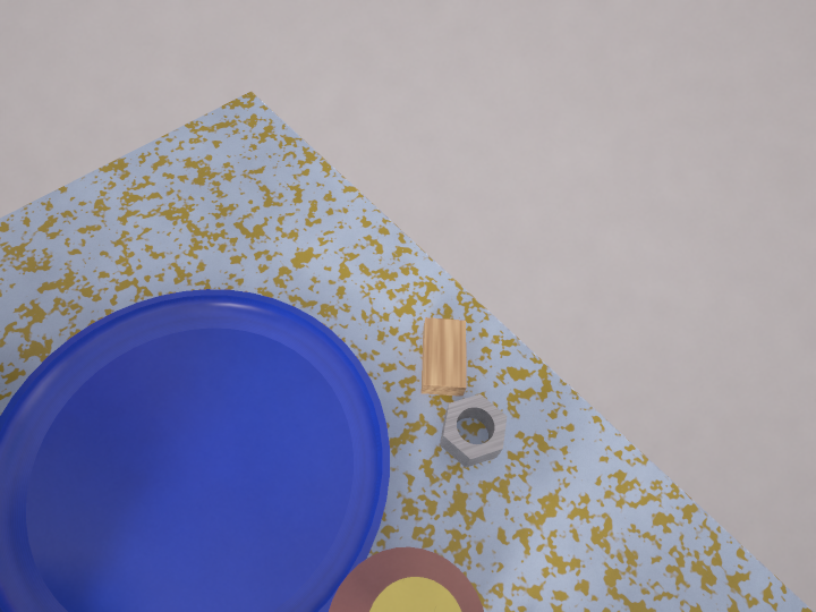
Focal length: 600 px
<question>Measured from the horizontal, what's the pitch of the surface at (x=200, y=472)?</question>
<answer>approx. 0 deg</answer>
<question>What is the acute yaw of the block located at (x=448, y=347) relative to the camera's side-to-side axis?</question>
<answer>approx. 88 deg</answer>
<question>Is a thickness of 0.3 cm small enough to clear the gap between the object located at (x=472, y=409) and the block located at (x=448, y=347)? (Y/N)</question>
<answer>Y</answer>
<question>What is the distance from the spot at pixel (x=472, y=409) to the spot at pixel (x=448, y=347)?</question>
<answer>approx. 3.9 cm</answer>
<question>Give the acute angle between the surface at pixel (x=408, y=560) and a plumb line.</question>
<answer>approx. 34 deg</answer>
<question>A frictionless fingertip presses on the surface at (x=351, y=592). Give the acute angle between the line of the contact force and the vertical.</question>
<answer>approx. 56 deg</answer>
